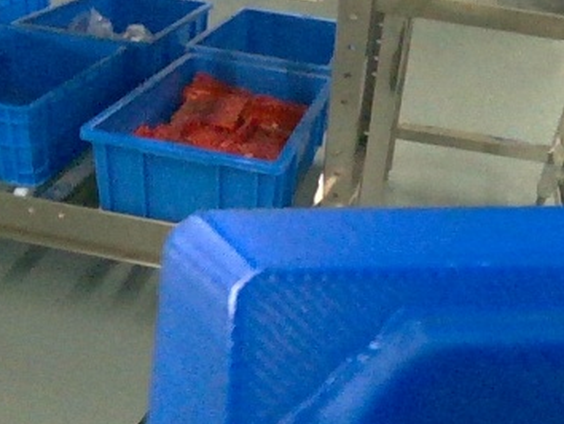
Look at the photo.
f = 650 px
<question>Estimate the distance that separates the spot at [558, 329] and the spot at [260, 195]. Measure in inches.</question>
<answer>around 40.3 inches</answer>
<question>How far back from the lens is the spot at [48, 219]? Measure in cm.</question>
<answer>around 120.6 centimetres</answer>
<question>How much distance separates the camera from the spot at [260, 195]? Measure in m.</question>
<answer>around 1.081 metres</answer>
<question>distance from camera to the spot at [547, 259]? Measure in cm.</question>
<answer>around 7.1 centimetres</answer>
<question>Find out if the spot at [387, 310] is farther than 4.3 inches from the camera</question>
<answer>no</answer>
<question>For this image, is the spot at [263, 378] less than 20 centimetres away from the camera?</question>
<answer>yes</answer>
